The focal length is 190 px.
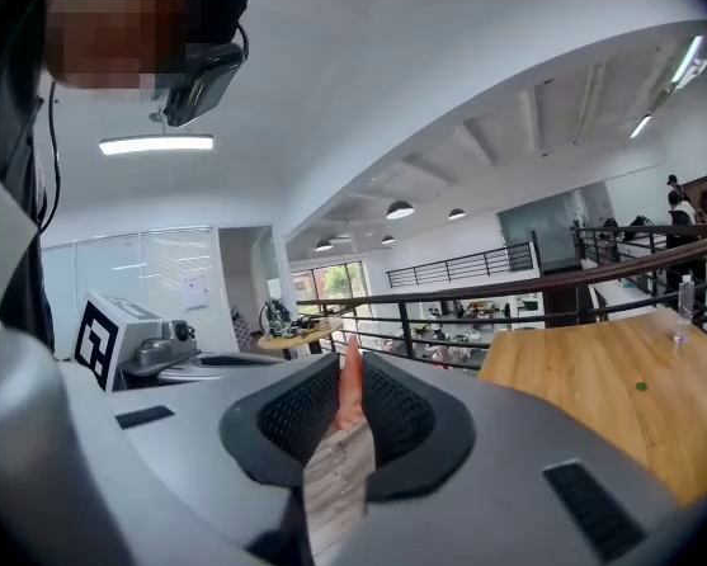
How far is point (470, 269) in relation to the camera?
5.532m

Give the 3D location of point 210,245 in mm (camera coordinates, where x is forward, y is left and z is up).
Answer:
(2215, 1948, 477)

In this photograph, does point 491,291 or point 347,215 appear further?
point 347,215

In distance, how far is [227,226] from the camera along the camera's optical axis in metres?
2.356

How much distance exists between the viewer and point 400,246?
739.3cm

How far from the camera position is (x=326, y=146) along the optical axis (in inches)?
69.76

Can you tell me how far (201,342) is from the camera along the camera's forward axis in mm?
2080

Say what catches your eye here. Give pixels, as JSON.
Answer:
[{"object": "light wooden worktop", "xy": [593, 387]}, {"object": "shrimp", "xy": [349, 401]}]

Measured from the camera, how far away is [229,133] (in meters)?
1.924

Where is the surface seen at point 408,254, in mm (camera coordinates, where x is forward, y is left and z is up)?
(7228, -2121, 1091)

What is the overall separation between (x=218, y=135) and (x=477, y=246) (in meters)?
6.681

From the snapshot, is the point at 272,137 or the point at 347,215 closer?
the point at 272,137

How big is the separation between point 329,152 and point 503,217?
5.579 meters

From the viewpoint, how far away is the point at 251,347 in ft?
12.924

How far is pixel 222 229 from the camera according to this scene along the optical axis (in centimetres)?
233.1

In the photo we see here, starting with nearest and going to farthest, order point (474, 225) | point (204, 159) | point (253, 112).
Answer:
point (253, 112), point (204, 159), point (474, 225)

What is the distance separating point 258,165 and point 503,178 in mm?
6081

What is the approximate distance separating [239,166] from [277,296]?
7.188 feet
